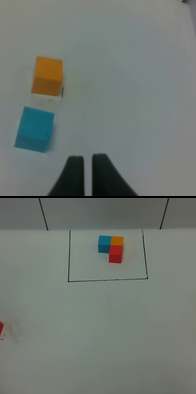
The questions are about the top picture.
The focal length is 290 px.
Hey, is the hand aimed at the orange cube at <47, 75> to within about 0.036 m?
No.
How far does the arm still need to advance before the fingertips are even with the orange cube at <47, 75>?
The orange cube at <47, 75> is 28.8 cm ahead.
